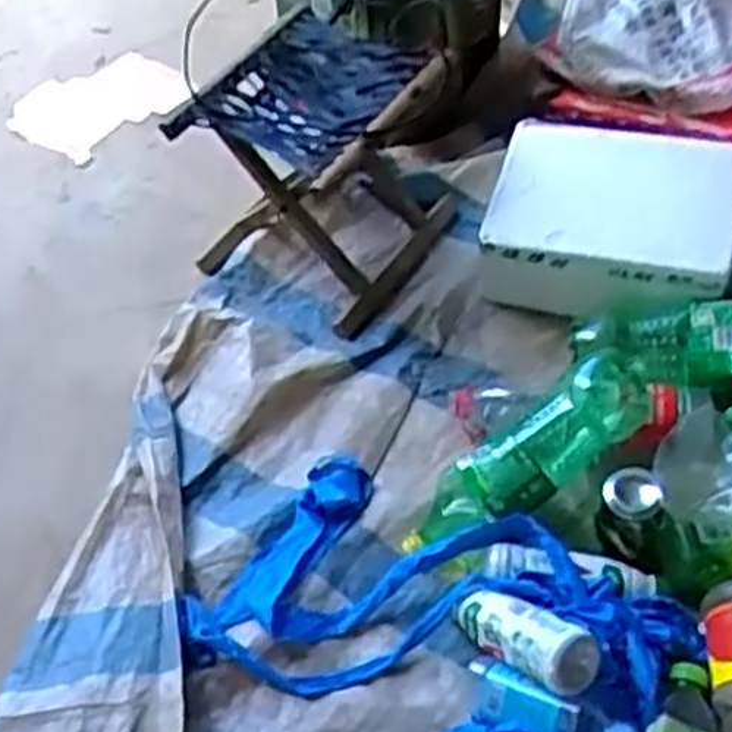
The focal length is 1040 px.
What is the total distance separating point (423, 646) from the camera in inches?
46.22

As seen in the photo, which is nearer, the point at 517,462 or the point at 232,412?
the point at 517,462

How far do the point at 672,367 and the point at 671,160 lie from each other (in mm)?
309

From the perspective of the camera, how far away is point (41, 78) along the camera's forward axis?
211.6 cm

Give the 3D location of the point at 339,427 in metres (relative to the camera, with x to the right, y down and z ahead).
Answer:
(-0.036, 0.085, 1.429)

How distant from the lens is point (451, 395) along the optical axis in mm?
1419

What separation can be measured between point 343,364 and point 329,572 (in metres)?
0.351

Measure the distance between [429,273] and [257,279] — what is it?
10.53 inches

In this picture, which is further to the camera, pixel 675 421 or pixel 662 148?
pixel 662 148

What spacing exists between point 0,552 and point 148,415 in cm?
27.0

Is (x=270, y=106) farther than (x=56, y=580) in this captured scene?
Yes

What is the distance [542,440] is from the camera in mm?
1310

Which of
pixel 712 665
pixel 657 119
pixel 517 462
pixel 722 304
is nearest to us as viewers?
pixel 712 665

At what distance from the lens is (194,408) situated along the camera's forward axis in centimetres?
146.5

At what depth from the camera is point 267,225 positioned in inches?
65.64

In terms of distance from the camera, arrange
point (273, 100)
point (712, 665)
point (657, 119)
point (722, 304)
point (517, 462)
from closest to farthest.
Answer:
point (712, 665) < point (517, 462) < point (722, 304) < point (273, 100) < point (657, 119)

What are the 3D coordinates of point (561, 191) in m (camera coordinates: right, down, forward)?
(0.277, -0.248, 1.495)

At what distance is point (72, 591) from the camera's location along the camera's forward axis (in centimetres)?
125.1

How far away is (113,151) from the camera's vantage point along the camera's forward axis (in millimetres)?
1981

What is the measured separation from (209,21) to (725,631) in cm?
170.0

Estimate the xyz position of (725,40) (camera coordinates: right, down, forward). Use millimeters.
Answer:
(634, -574, 1869)

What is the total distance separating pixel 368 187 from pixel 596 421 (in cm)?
63.0

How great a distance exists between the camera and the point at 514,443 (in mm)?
1217
